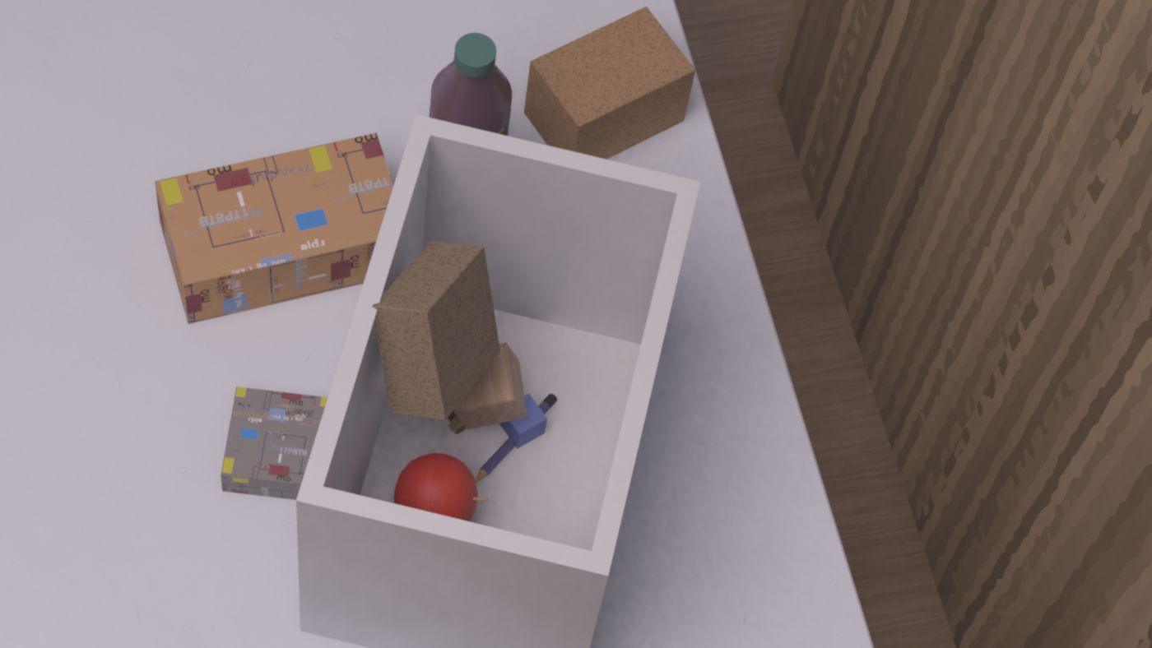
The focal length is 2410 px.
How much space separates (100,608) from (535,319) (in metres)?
0.390

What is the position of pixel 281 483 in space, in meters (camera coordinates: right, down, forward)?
(-0.210, 0.114, 1.720)

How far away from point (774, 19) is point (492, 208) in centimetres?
140.0

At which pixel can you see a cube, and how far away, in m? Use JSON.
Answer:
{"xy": [527, 425], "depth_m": 1.759}

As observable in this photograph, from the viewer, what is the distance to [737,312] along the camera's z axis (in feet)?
6.077

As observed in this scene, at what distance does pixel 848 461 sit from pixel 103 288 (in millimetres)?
1161

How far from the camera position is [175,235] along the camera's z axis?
1.772m

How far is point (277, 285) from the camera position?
179.6cm

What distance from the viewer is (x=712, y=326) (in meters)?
1.844

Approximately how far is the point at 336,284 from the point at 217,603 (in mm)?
267

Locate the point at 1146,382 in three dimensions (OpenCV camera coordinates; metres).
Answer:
(0.483, 0.050, 2.042)

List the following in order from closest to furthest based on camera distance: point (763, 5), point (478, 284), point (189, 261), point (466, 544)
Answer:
point (466, 544)
point (478, 284)
point (189, 261)
point (763, 5)

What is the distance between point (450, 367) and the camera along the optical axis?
160.0cm

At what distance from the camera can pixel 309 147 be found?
1.819 m

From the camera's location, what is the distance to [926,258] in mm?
2536

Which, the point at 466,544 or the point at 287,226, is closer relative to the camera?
the point at 466,544

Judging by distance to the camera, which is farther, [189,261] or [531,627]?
[189,261]

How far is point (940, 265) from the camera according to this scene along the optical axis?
2499 mm
